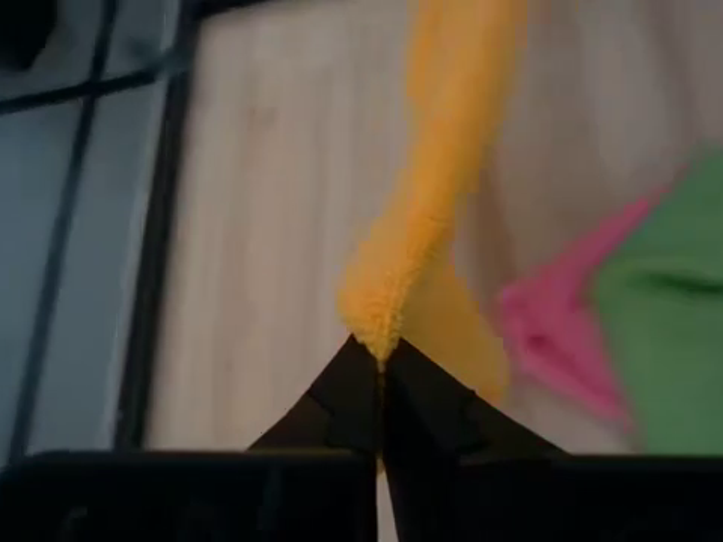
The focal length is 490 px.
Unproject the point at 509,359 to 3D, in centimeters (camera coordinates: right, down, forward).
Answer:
(9.4, 5.6, 31.5)

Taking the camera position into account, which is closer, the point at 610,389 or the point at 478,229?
the point at 610,389

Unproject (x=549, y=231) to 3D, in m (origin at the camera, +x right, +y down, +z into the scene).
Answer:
(0.126, -0.027, 0.335)

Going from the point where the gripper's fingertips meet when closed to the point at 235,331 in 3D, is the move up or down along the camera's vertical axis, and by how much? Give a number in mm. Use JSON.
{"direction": "down", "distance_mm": 27}

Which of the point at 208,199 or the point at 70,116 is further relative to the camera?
the point at 70,116

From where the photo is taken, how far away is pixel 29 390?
4.543 ft

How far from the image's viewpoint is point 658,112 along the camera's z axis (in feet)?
1.124

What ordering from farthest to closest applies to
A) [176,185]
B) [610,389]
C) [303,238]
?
1. [176,185]
2. [303,238]
3. [610,389]

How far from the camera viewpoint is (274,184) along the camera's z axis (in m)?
0.401

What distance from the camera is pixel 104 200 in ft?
4.947

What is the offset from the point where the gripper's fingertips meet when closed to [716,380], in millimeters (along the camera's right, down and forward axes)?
(172, 35, 140)

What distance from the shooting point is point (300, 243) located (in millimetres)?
379

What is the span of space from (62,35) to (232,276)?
6.656 ft

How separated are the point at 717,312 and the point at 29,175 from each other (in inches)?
77.94

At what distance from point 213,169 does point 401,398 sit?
0.386 m

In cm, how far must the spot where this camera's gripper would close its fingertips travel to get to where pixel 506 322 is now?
21.4

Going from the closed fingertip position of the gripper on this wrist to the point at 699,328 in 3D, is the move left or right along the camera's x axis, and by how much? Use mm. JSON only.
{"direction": "right", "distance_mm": 169}

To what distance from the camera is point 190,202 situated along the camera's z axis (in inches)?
16.40

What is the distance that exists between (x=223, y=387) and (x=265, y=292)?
0.077 meters

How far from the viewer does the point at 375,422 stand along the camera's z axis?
0.067 metres

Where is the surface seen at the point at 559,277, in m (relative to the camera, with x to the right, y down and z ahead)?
(0.118, 0.004, 0.297)

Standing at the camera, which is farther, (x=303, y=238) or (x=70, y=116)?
(x=70, y=116)

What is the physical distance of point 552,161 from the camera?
35.0cm

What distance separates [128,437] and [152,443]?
0.059 feet

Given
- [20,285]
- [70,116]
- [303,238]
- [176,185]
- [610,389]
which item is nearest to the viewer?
[610,389]

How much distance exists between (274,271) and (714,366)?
27.9 centimetres

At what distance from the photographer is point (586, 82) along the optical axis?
362 mm
